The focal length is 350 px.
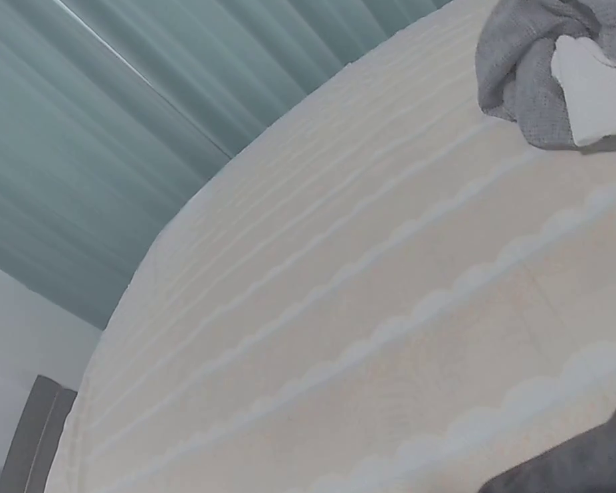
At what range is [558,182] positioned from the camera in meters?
0.179

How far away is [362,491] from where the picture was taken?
5.44 inches

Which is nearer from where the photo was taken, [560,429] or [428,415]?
[560,429]

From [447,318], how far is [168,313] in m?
0.531

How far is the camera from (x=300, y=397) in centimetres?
21.6

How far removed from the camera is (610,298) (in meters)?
0.113

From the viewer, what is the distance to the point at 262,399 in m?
0.243

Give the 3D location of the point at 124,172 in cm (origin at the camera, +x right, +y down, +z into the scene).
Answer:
(-82.9, -35.4, 156.9)

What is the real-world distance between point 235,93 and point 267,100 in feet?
0.407

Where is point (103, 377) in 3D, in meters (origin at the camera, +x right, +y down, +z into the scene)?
(-0.481, 0.267, 0.724)

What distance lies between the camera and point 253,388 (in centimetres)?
26.2

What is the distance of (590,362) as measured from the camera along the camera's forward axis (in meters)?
0.103

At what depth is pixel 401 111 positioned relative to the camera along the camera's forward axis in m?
0.435

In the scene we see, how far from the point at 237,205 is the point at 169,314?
9.55 inches

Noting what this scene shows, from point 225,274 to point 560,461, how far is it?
45.4 cm

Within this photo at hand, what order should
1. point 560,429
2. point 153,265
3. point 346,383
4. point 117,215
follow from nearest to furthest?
point 560,429 → point 346,383 → point 153,265 → point 117,215

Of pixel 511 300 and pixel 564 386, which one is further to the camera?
pixel 511 300

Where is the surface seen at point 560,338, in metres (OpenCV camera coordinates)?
(0.108, 0.035, 0.119)

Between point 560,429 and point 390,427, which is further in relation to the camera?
point 390,427

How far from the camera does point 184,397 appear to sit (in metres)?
0.353

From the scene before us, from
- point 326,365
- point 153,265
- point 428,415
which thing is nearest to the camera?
point 428,415

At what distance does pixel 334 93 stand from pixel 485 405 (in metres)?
0.831

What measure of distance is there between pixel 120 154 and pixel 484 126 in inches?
63.24
